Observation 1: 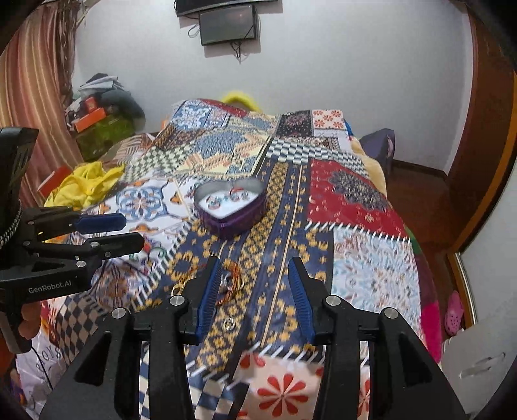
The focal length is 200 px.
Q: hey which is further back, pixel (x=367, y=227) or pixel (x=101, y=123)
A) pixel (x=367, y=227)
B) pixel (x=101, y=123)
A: B
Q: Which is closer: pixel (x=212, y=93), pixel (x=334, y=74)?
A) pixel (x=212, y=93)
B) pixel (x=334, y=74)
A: B
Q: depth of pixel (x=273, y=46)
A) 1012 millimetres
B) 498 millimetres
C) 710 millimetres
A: A
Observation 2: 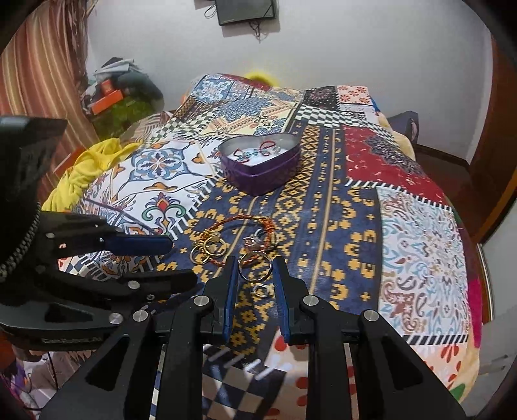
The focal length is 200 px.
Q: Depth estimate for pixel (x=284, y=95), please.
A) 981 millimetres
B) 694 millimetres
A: B
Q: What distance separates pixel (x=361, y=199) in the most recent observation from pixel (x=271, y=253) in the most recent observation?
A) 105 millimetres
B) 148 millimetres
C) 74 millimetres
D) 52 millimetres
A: A
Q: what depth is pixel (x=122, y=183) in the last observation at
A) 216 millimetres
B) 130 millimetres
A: A
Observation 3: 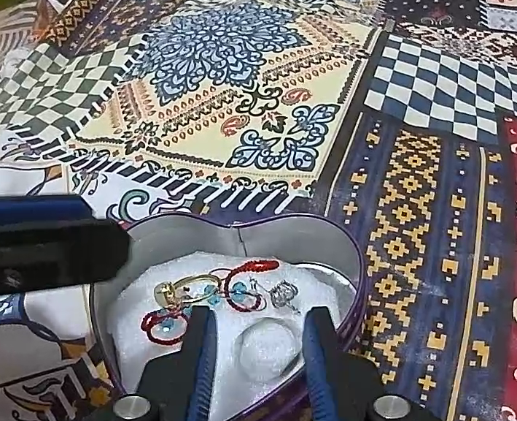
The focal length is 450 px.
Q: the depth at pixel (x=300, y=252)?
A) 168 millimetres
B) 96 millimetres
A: A
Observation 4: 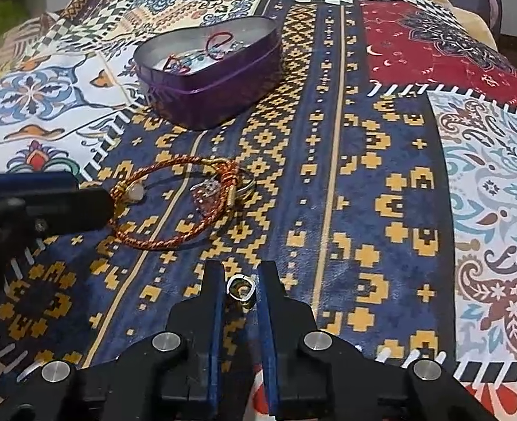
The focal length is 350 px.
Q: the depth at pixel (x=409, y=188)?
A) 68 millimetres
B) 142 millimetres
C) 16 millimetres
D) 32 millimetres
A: B
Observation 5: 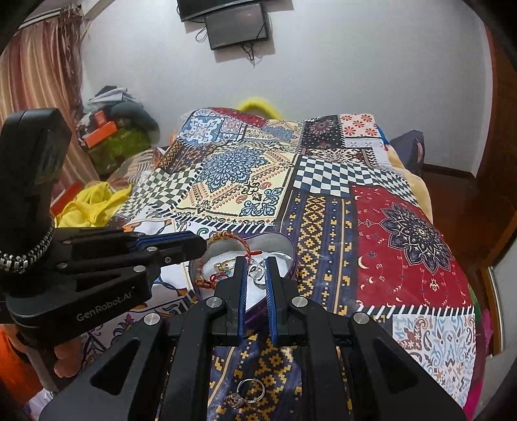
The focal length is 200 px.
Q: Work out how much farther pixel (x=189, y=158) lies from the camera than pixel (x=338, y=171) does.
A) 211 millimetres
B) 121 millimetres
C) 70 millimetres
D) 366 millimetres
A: A
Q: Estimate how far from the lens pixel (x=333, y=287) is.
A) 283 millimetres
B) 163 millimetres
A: B
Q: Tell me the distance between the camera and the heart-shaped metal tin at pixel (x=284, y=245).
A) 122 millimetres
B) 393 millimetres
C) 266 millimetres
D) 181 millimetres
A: D
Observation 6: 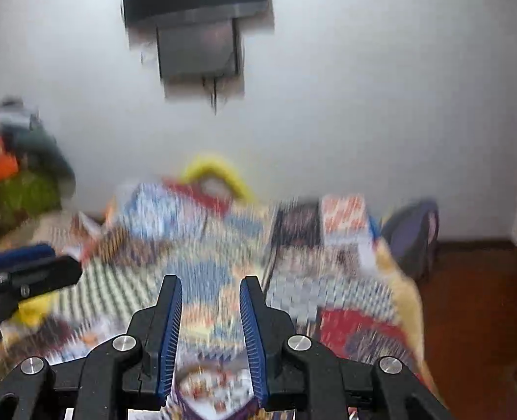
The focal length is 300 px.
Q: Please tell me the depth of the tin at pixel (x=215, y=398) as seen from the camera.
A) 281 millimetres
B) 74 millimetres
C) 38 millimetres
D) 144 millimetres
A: A
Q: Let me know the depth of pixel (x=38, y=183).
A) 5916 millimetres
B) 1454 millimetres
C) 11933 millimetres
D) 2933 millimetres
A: B
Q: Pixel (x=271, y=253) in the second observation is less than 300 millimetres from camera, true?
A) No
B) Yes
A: B
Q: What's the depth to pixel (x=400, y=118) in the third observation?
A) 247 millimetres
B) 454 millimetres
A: A
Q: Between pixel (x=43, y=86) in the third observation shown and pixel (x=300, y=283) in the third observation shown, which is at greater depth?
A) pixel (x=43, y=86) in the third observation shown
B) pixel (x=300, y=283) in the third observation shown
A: A
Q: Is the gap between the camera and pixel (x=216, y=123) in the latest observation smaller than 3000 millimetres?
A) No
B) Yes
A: B
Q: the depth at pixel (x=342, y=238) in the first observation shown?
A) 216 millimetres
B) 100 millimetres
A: A
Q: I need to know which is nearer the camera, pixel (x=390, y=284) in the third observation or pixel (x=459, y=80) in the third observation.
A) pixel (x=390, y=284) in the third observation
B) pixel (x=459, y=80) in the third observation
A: A
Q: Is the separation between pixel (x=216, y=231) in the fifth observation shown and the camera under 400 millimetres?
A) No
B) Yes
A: B
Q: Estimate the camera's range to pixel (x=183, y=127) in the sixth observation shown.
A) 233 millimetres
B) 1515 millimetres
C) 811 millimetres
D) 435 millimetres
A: B
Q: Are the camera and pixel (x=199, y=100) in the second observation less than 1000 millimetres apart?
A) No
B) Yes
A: B
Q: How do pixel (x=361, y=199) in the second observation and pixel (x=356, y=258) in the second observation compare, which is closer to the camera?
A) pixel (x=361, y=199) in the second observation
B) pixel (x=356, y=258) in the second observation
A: B
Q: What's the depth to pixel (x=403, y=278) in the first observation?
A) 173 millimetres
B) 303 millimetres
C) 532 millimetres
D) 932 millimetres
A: A
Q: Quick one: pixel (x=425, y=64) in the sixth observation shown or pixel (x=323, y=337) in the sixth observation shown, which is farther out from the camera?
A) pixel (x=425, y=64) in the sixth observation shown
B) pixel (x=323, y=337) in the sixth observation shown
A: A
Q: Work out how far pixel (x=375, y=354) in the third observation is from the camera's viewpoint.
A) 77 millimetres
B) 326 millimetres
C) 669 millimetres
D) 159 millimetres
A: D
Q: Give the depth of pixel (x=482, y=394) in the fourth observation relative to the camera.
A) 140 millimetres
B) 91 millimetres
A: B
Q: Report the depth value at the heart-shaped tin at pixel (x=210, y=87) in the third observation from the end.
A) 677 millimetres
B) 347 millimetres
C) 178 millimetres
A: C
